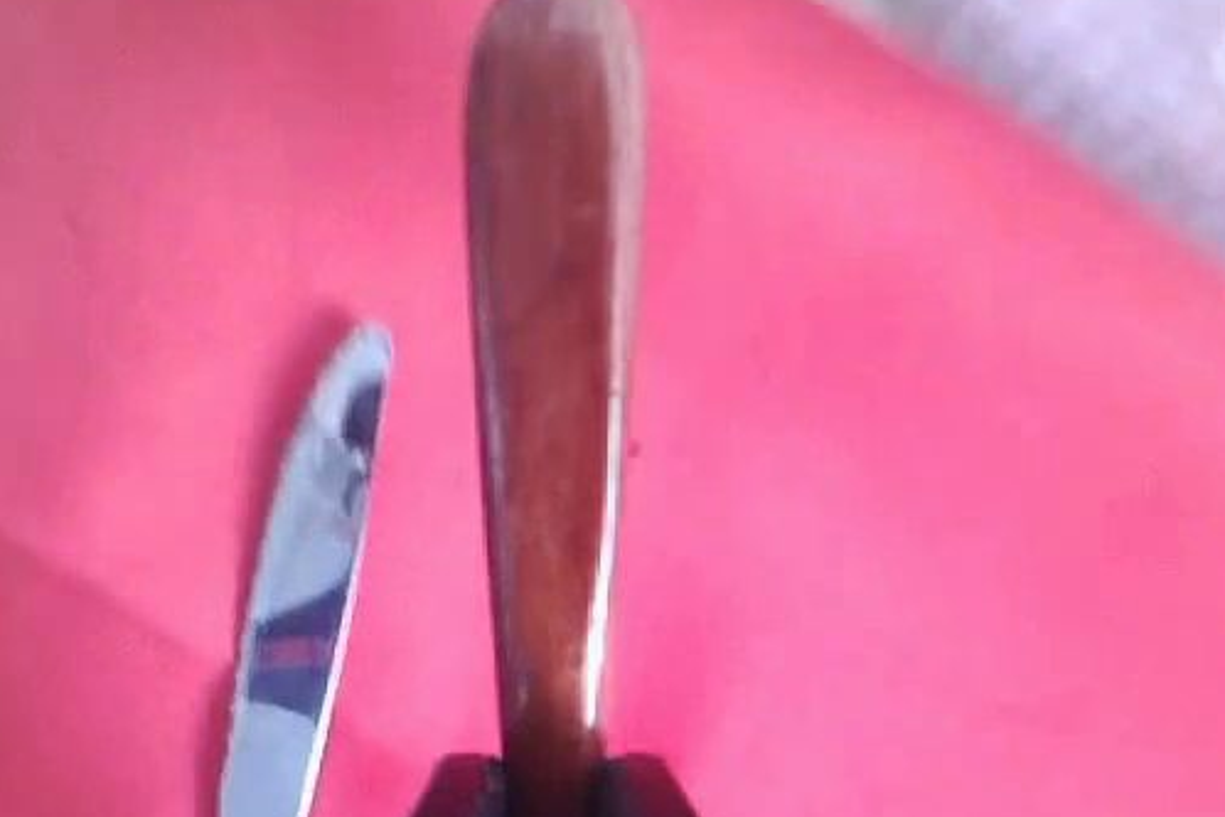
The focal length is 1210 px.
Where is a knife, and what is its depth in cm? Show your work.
Position in the image: (311, 557)
Endpoints: (236, 681), (332, 701)
Size in pixels = √((332 - 236)² + (701 - 681)²) = 98 px
True size ≈ 1.7 cm
Distance from the camera = focal length × true size / size in pixels = 1210 × 1.7 / 98 = 21.0 cm
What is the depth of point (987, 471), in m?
0.207
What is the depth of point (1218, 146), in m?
0.173
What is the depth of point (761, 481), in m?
0.206
